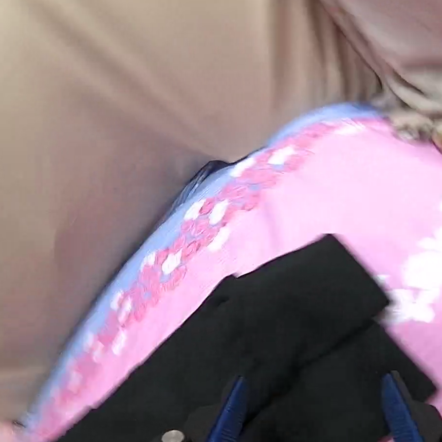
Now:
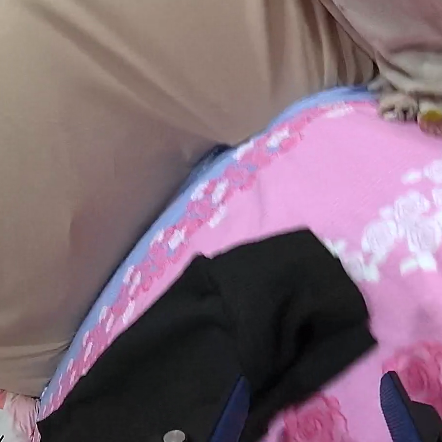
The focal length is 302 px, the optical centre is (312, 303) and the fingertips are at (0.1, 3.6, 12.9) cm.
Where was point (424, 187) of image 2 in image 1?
out of view
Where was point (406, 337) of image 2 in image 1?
out of view
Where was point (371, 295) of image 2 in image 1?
[424, 336]
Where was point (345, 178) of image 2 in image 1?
[373, 202]
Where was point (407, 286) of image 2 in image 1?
out of view
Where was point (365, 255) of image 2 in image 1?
[411, 291]
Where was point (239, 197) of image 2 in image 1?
[243, 218]
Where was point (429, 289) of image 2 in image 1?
out of view
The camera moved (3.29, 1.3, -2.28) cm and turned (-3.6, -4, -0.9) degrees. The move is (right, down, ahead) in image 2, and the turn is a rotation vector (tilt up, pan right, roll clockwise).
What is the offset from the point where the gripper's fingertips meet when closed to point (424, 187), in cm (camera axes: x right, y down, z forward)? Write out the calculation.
In image 1: out of view, so can't triangulate
Depth by eye ≈ 16.9 cm
Right of the camera ≈ 7.0 cm
Down from the camera ≈ -7.2 cm
Offset = (right, down, depth) - fingertips = (7.0, -7.2, 16.9) - (0.1, 3.6, 12.9) = (6.9, -10.8, 4.0) cm
If I closed now, would that point be between the fingertips? no
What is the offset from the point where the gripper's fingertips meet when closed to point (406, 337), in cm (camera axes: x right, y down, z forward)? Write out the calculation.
In image 1: out of view, so can't triangulate
Depth by eye ≈ 13.5 cm
Right of the camera = (x - centre x) · depth / focal length = (406 - 312) · 13.5 / 302 = 4.2 cm
Down from the camera = (y - centre y) · depth / focal length = (337 - 303) · 13.5 / 302 = 1.5 cm
Offset = (right, down, depth) - fingertips = (4.2, 1.5, 13.5) - (0.1, 3.6, 12.9) = (4.1, -2.1, 0.6) cm
If I closed now, would that point be between the fingertips? no
